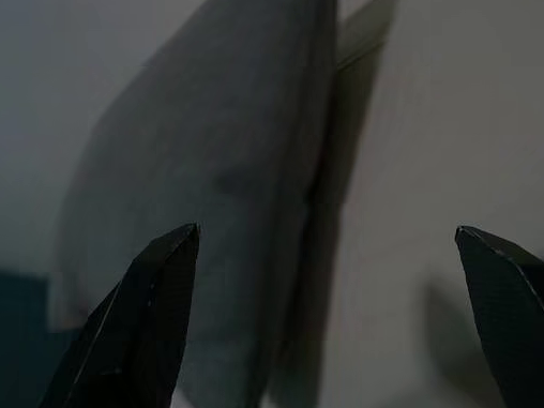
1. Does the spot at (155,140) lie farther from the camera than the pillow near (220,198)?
yep
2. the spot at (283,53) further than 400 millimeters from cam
nope
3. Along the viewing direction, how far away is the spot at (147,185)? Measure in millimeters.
230 millimeters from the camera.
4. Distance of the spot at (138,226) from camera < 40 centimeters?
yep
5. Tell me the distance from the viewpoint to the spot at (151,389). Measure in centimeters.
Maybe 7.9 centimeters.
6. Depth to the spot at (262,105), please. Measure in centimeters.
20.6 centimeters from the camera.
